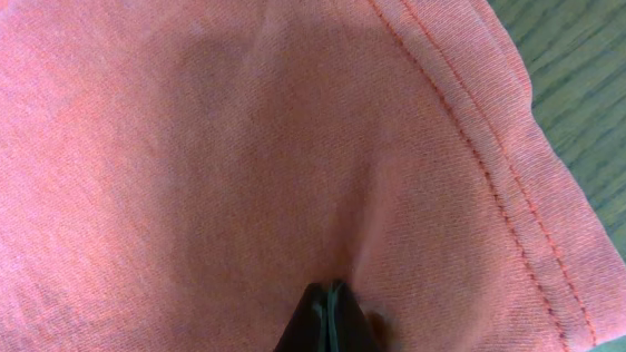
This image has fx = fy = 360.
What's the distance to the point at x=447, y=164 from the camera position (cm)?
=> 8.7 cm
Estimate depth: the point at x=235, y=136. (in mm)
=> 95 mm
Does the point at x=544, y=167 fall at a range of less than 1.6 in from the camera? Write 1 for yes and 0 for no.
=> 0
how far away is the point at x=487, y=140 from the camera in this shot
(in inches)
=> 3.4 in
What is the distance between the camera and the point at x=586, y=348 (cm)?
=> 8.8 cm
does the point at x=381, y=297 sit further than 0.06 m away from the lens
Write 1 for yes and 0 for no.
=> 1
